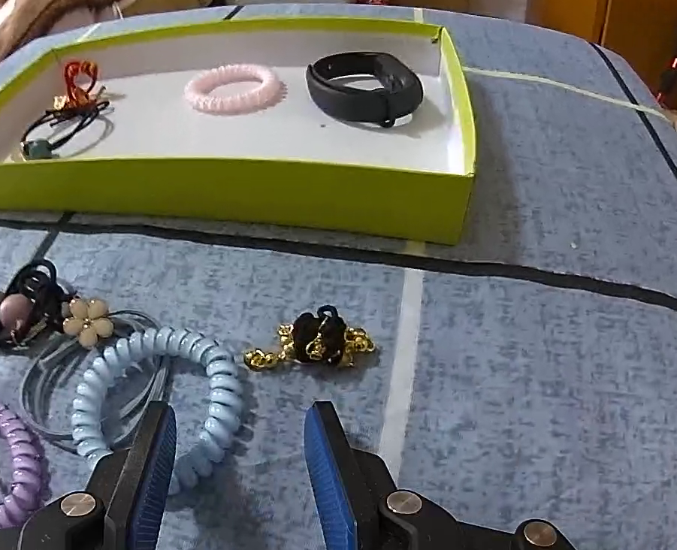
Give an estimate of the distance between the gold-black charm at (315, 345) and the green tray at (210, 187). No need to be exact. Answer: approx. 3 inches
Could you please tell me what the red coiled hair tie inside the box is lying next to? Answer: The coiled hair tie in the box is pink, not red; it's beside a black wristband.
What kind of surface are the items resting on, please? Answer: They are resting on a blue-grey fabric with black and pale stripes.
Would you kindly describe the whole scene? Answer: Several hair ties and small accessories are spread out in front of a shallow open box, which holds a few more bands. Two gripper fingers reach in from the bottom of the view. Part of a wooden piece of furniture is visible in the background.
